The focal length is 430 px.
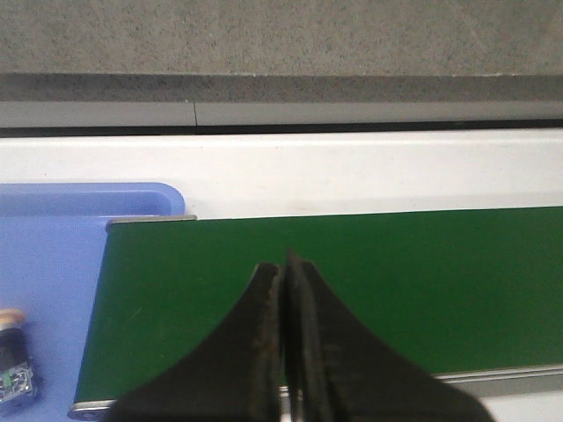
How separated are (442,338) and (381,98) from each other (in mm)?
303

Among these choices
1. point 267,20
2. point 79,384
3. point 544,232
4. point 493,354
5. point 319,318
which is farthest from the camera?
point 267,20

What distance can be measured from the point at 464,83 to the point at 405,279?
281 mm

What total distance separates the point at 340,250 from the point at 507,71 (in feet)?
1.068

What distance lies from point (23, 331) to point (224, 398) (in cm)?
40.5

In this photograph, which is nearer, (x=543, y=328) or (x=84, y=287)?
(x=543, y=328)

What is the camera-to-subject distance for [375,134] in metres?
0.579

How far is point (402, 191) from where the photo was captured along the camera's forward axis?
0.519 m

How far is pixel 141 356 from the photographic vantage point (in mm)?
315

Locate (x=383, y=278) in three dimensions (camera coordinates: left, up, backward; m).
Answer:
(-0.085, -0.073, -0.365)

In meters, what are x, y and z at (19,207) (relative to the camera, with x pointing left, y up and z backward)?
(0.271, -0.017, -0.449)

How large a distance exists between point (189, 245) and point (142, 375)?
10.8 cm

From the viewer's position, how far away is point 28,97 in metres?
0.491

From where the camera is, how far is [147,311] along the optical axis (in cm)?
33.6

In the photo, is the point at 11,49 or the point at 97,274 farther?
the point at 11,49

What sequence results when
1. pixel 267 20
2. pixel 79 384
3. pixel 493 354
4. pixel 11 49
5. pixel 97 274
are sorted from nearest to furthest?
pixel 79 384
pixel 493 354
pixel 97 274
pixel 11 49
pixel 267 20

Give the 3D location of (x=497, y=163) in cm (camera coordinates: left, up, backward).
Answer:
(-27.5, 3.6, -55.6)

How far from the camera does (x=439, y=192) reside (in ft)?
1.706

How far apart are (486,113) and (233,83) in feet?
1.119

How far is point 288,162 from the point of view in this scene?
53.9 cm

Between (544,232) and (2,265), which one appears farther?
(2,265)

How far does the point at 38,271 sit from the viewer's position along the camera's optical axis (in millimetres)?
419

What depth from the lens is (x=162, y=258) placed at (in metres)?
0.364
